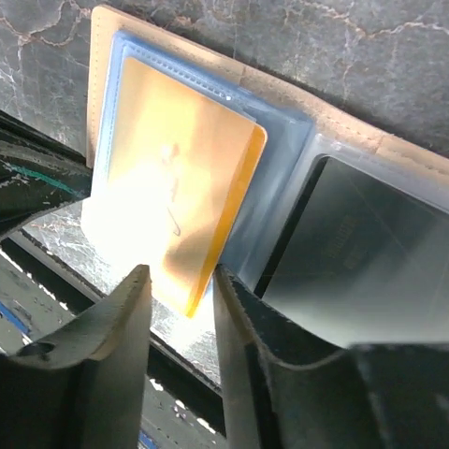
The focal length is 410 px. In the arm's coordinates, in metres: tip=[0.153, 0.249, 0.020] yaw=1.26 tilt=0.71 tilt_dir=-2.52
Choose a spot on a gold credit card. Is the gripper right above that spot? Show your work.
Gold credit card: pixel (186, 147)
Going straight down, the gripper lands at: (185, 270)
Error right in the image ≈ 0.001 m
Error up in the image ≈ 0.048 m
Image right, in the arm's axes = (cos(yaw), sin(yaw)) = (cos(1.26), sin(1.26)) = (0.306, 0.952)
Image up, in the arm's axes = (-sin(yaw), cos(yaw)) = (-0.952, 0.306)
Move = error right · image right + error up · image up = 0.001 · (0.306, 0.952) + 0.048 · (-0.952, 0.306) = (-0.045, 0.016) m
New position = tip + move = (0.153, 0.249) + (-0.045, 0.016) = (0.108, 0.265) m
Length of the move = √((-0.045)² + 0.016²) = 0.048 m
Lined up (within 0.02 m)? 0.048 ≥ 0.02, so no
